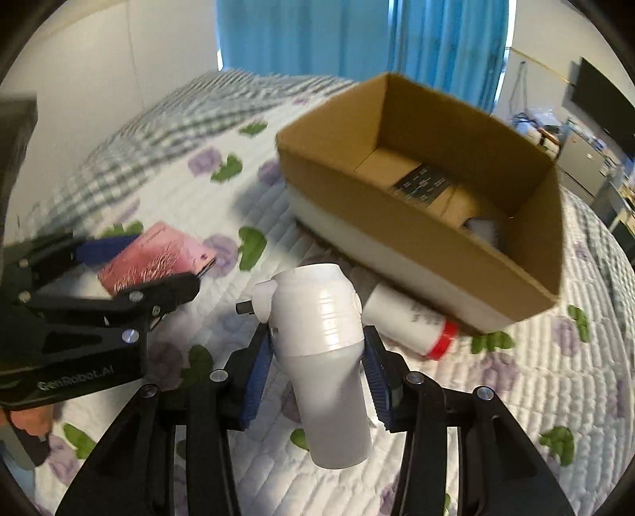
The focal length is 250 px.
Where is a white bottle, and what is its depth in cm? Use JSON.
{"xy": [413, 326], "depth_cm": 16.4}
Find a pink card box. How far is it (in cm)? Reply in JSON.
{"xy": [155, 258], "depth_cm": 13.3}
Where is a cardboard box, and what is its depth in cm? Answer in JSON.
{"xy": [437, 238], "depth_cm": 12.5}
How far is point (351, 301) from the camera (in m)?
0.106
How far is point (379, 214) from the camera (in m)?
0.140
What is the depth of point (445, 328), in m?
0.159
